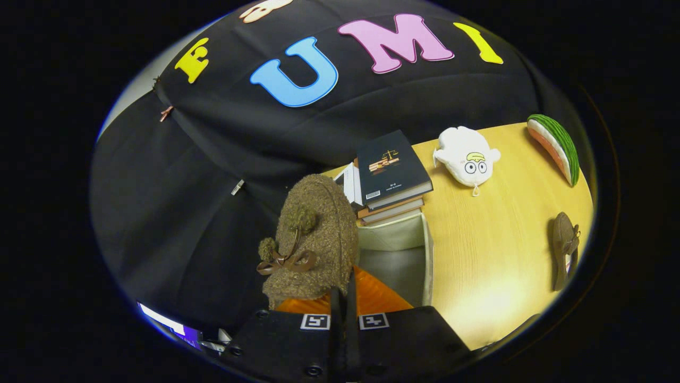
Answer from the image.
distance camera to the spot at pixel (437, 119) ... 59 cm
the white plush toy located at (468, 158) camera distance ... 34 cm
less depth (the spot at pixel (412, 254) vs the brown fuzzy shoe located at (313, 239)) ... the brown fuzzy shoe located at (313, 239)
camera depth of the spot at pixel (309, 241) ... 13 cm
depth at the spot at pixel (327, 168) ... 89 cm
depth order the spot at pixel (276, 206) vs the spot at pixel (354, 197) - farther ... the spot at pixel (276, 206)
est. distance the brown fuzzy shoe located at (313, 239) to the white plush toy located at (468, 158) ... 42 cm
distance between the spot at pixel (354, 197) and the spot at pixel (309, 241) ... 31 cm
